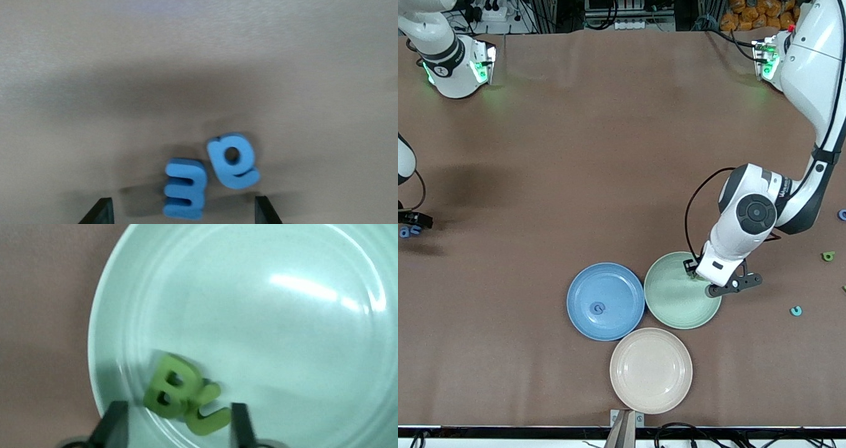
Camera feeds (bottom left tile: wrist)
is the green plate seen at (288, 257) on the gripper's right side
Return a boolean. True
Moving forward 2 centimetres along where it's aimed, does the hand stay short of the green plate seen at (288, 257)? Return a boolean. True
